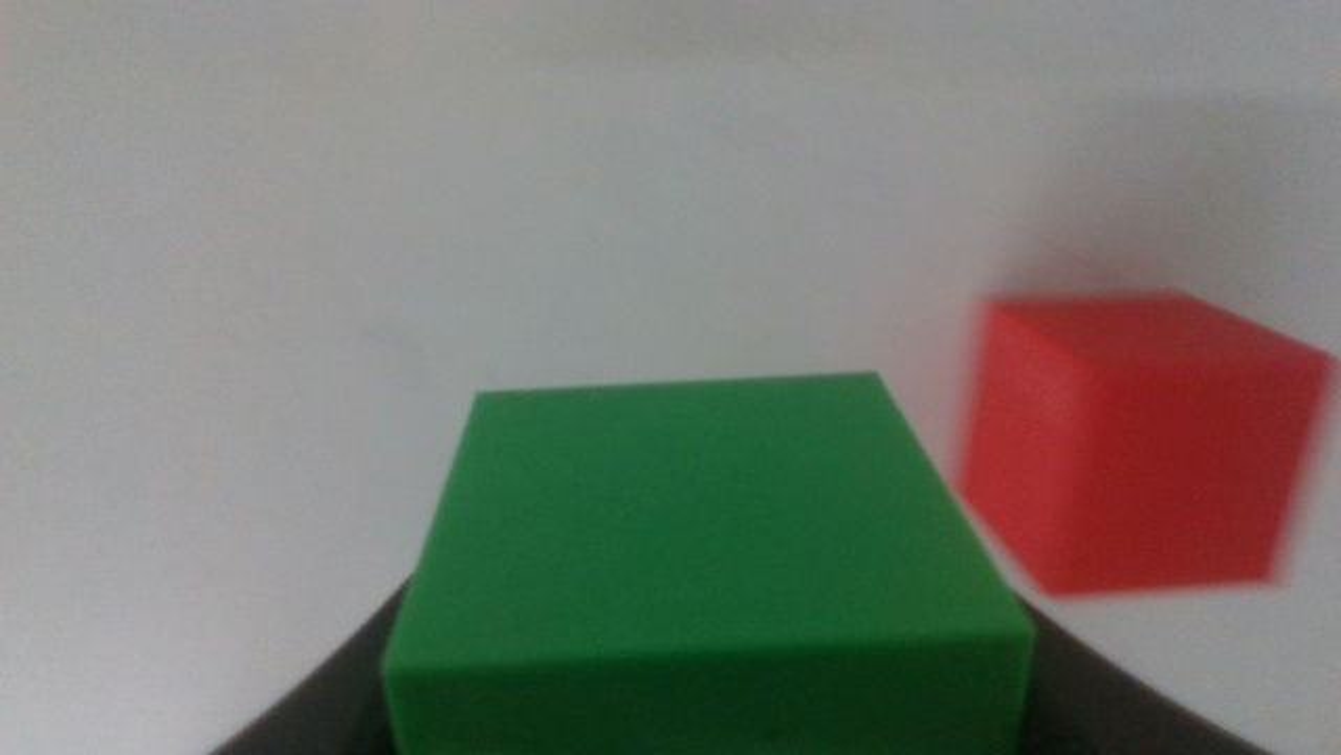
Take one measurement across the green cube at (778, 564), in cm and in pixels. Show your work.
Actual span ≈ 5.6 cm
Endpoints: (420, 564), (990, 564)
Apparent span = 990 - 420 = 570 px
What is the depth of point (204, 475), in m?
0.21
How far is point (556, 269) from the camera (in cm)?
20.4
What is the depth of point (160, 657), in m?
0.22
